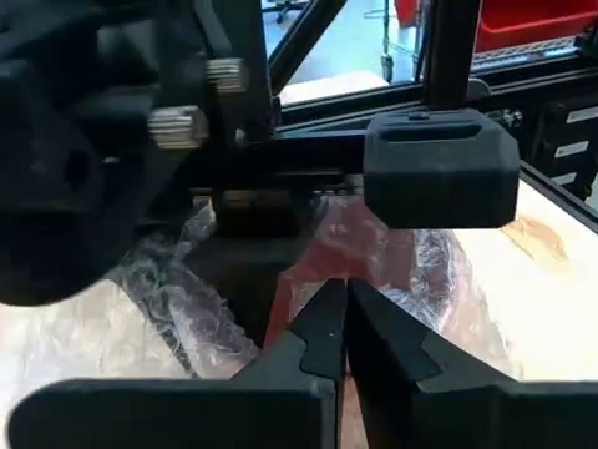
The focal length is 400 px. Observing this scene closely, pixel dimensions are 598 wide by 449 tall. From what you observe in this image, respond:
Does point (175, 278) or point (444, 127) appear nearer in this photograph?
point (444, 127)

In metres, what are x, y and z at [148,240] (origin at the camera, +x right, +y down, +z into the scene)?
(-0.050, 0.005, 0.136)

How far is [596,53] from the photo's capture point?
0.437m

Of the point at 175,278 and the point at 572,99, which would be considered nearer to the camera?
the point at 175,278

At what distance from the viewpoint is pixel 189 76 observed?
0.091m

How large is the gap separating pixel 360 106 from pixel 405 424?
0.412m

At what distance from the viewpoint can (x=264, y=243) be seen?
13.1 centimetres

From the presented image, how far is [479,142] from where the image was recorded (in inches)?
3.27

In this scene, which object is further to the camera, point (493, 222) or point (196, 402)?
point (493, 222)

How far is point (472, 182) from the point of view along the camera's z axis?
8.1 centimetres

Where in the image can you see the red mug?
(378, 256)

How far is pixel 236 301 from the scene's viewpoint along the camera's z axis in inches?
5.29

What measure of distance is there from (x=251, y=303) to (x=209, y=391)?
10.0cm

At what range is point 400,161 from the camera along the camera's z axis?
8.5 centimetres

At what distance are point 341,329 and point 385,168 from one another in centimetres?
3.5

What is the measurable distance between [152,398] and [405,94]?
17.73 inches

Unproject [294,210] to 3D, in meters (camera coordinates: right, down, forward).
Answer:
(-0.001, -0.004, 0.127)

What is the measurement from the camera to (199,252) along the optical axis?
13.2 cm
